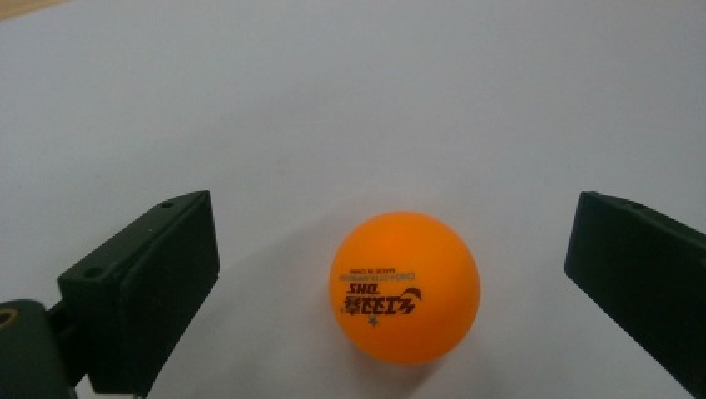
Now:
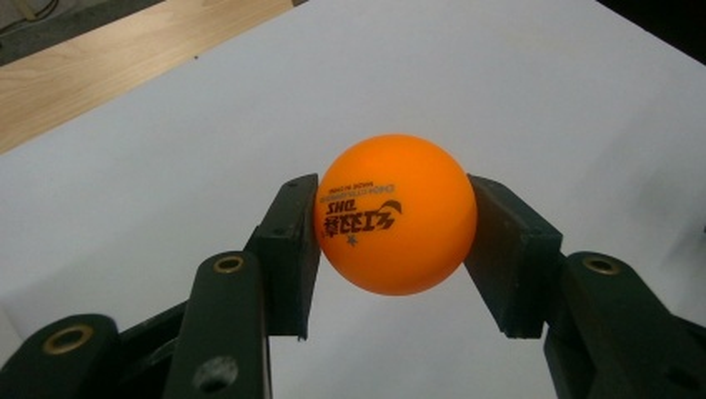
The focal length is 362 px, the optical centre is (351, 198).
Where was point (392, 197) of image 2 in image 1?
moved
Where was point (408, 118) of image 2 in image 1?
[494, 101]
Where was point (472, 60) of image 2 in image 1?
[593, 22]
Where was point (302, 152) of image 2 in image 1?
[297, 143]
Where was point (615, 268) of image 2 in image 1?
on the gripper
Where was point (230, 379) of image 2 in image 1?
on the gripper
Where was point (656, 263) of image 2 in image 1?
out of view
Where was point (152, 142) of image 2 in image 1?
[23, 104]
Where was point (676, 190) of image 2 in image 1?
out of view
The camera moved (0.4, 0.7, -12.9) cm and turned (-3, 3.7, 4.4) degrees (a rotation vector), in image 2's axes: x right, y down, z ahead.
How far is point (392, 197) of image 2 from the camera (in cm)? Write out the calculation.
Match in image 1: it moved, so can't triangulate
Estimated depth ≈ 8.1 cm
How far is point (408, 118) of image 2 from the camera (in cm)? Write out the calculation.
Match in image 1: (494, 101)
Lens distortion: small
Without the rotation = (494, 101) rotated by (3, -3.7, -4.4) degrees = (461, 73)
Parallax in x = 461 - 408 = 53 px
Pixels from centre = 461 - 351 = 110 px
Depth = (focal length * move right - pixels from centre * move ahead) / parallax = (362 * 0.4 - 110 * (-12.9)) / 53 = (144.8 - (-1419)) / 53 = 1563.8 / 53 = 29.5 cm
